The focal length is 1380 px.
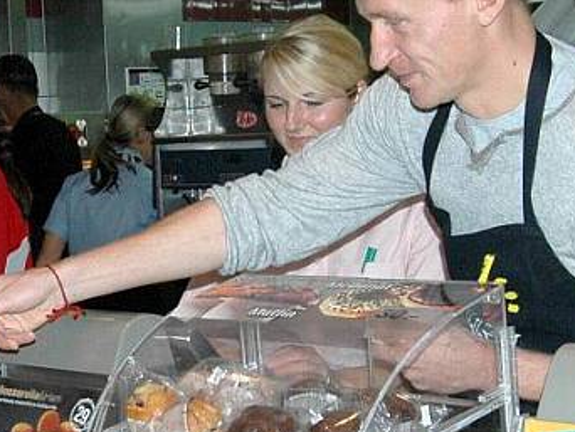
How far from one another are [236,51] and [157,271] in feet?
9.37

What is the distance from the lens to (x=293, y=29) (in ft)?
11.0

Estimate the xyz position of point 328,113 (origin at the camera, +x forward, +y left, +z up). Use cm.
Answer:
(329, -9, 24)

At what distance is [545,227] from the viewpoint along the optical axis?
215 centimetres

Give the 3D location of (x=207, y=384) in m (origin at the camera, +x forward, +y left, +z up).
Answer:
(2.14, 0.12, -0.26)

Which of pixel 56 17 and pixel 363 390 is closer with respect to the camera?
pixel 363 390

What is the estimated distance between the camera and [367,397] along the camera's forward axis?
78.1 inches

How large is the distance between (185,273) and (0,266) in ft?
7.80

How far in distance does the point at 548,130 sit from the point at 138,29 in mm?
6224

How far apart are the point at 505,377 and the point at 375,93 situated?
0.63 m

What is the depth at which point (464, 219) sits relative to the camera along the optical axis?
2.32 meters

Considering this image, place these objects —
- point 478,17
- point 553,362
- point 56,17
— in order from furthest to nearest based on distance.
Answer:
point 56,17 → point 478,17 → point 553,362

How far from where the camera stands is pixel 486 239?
2.26 metres

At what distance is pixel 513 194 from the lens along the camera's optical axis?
7.21ft

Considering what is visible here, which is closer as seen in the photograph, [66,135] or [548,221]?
[548,221]

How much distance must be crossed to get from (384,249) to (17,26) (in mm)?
5633

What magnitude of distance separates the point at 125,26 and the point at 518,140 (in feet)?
20.1

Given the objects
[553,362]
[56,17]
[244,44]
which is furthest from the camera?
[56,17]

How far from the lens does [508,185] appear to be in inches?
86.6

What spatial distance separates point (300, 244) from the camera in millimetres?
2535

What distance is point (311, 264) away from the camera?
10.6 feet

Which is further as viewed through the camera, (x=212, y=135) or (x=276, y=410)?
(x=212, y=135)

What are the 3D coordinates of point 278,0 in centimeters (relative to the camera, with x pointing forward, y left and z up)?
(1005, 7, 155)
